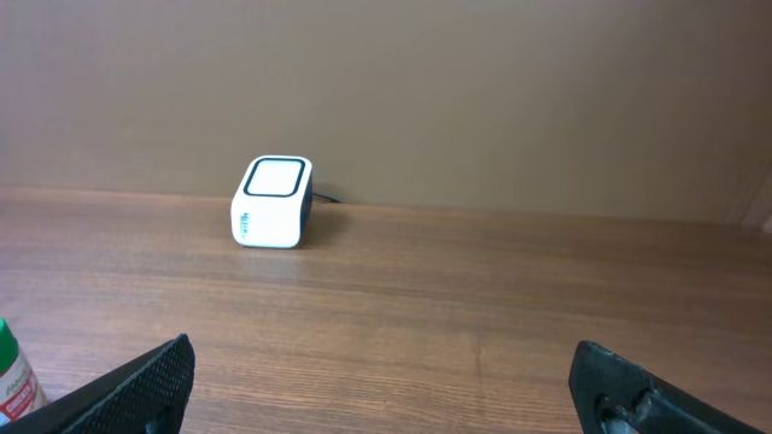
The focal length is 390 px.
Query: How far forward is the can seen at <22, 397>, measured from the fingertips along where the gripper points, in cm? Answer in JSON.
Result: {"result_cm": 10.1}
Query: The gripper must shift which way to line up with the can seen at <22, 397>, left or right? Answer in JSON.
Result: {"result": "left"}
